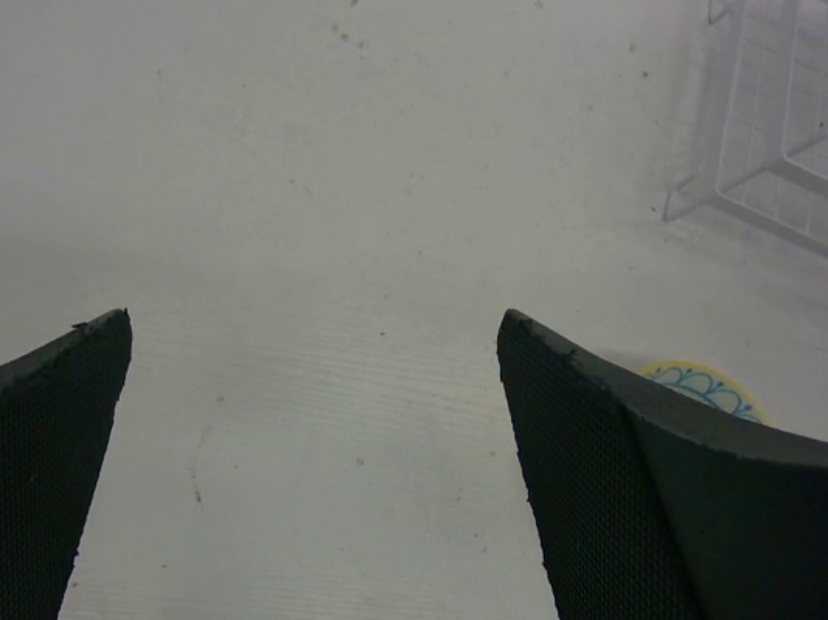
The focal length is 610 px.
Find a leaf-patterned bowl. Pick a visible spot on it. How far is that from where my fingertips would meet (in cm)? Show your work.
Where the fingertips would meet: pixel (307, 353), depth ≈ 14.8 cm
Leaf-patterned bowl: pixel (698, 381), depth ≈ 37.3 cm
Forward = object depth − fingertip depth = 37.3 − 14.8 = 22.5 cm
Right of the fingertips ≈ 23.1 cm
Down from the fingertips ≈ 5.5 cm
Straight-line distance = √(forward² + right² + down²) = √(22.5² + 23.1² + 5.5²) = 32.7 cm
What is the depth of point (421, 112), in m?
0.459
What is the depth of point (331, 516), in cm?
35.3
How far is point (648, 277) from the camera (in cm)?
44.6
